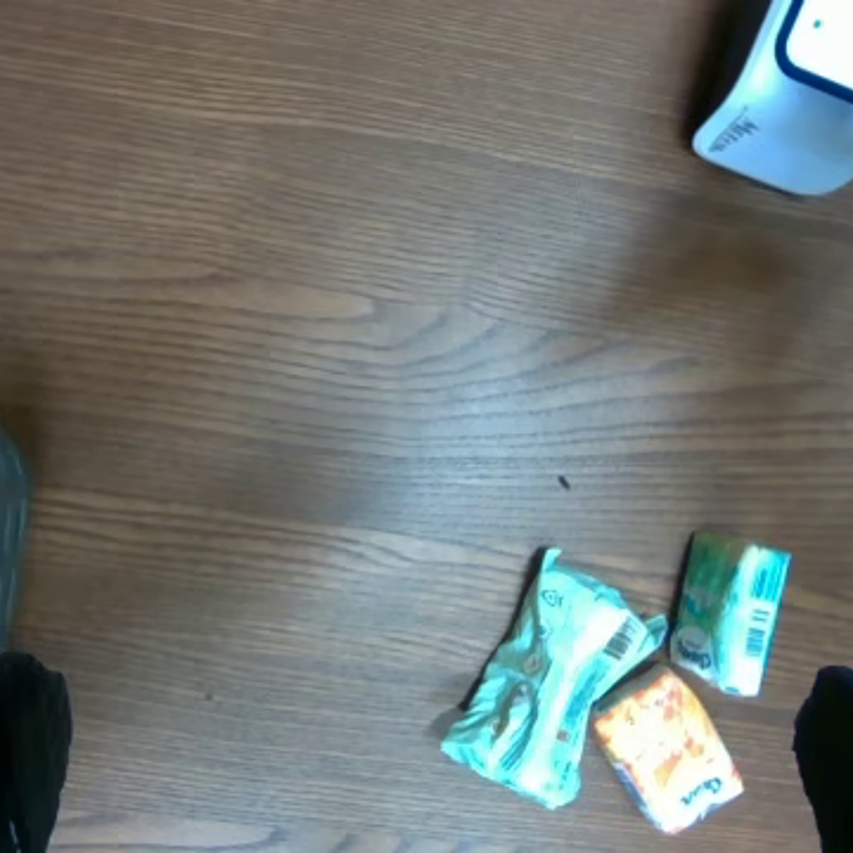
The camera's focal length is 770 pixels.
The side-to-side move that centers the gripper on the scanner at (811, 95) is 191 mm right.
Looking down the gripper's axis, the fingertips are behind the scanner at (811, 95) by 342 mm.
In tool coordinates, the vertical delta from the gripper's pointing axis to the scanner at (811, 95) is 54 mm up.
